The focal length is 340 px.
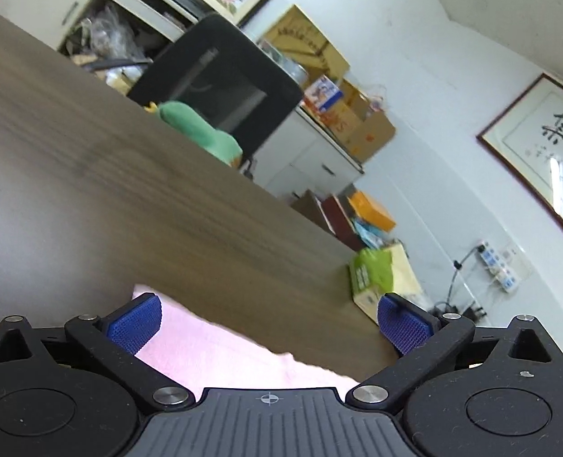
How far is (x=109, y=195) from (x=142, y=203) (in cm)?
3.8

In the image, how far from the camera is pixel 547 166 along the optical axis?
119.2 centimetres

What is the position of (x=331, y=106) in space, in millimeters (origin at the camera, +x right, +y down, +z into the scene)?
(288, -689, 1812)

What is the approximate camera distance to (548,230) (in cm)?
111.9

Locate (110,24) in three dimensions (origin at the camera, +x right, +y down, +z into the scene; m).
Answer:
(-0.713, -0.854, 1.090)

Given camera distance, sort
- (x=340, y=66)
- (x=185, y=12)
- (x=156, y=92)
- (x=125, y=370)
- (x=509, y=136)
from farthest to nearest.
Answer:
(x=340, y=66)
(x=509, y=136)
(x=185, y=12)
(x=156, y=92)
(x=125, y=370)

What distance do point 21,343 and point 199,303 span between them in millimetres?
215

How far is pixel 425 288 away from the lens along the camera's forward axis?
143.3cm

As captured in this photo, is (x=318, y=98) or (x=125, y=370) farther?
(x=318, y=98)

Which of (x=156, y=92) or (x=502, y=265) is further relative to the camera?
(x=502, y=265)

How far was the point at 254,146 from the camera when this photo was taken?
1.067 metres

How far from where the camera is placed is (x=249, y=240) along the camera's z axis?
433mm

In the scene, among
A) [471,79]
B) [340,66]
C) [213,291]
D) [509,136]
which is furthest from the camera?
[340,66]

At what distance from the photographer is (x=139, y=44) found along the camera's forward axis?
1.286m

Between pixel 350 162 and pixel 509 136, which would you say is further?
pixel 350 162

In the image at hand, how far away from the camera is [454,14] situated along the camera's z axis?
181.4cm

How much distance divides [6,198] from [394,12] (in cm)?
240.9

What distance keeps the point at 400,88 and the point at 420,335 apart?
227.2 cm

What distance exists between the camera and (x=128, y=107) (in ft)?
1.318

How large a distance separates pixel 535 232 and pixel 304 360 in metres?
1.357

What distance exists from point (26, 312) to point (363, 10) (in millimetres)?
2321

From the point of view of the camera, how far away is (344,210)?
1.521 m

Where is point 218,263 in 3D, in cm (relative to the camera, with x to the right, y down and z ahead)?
(-6.5, 3.7, 34.5)
